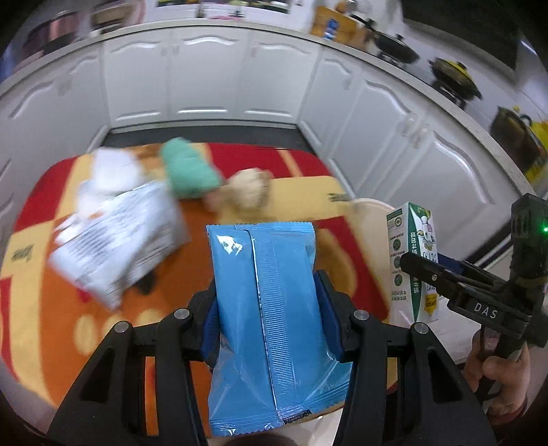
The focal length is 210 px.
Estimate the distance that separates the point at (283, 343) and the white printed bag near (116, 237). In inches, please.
About 6.2 inches
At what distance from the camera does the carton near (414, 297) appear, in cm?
About 13.8 centimeters
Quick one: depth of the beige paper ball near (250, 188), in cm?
About 24.3 centimeters
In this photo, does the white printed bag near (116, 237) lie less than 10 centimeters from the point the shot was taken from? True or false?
False
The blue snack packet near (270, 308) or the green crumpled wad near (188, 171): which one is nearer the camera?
The blue snack packet
